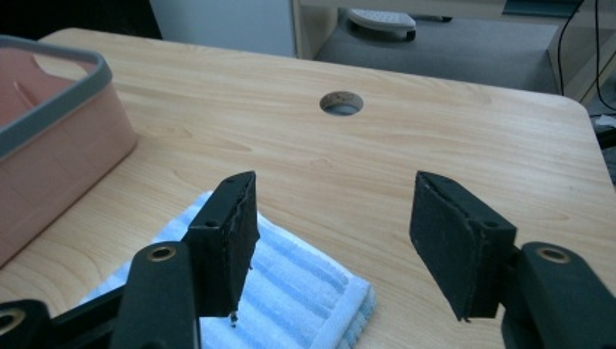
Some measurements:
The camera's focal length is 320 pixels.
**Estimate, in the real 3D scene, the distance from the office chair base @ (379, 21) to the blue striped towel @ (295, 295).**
Roughly 1766 millimetres in a straight line.

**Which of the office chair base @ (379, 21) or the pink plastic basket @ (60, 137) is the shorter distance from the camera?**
The pink plastic basket is closer.

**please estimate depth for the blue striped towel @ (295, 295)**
I'd say 194 millimetres.

